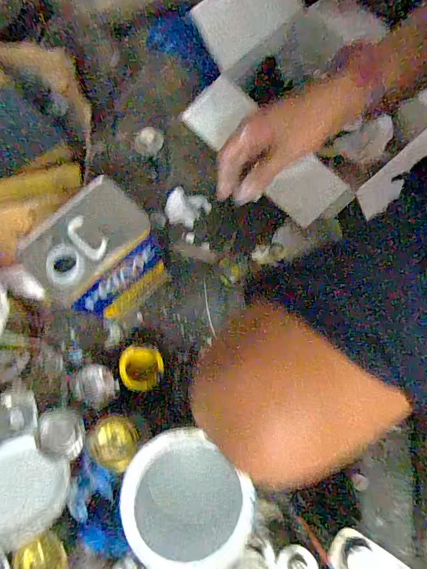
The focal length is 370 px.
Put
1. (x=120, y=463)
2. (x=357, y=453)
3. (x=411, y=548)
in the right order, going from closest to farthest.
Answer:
(x=357, y=453), (x=120, y=463), (x=411, y=548)

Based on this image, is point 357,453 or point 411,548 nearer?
point 357,453

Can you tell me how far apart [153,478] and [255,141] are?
42.6 cm

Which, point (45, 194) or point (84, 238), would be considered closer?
point (84, 238)

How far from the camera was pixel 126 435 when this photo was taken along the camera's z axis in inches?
22.33

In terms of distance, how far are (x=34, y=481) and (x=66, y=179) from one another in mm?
466

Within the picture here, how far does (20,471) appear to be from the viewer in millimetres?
577

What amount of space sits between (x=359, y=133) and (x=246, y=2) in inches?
17.32

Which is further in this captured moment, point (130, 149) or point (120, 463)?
point (130, 149)

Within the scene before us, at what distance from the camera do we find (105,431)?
0.566 meters

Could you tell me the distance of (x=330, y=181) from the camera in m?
0.598

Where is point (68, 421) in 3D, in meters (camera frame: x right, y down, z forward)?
(-0.217, 0.205, 0.560)

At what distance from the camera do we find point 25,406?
23.25 inches

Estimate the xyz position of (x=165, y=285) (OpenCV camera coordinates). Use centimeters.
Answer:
(-9.4, 0.3, 72.9)

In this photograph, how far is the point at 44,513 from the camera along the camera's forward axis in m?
0.536

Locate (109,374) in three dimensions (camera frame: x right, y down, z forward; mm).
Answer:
(-174, 151, 627)

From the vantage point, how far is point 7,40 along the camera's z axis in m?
0.676

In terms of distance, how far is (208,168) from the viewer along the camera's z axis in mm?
737

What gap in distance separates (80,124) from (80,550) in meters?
0.722

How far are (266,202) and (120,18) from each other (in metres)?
0.445

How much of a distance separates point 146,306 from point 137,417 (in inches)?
8.24

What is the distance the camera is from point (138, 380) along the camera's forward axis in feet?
2.071

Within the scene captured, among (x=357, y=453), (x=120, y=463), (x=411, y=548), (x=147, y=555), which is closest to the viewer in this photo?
(x=357, y=453)
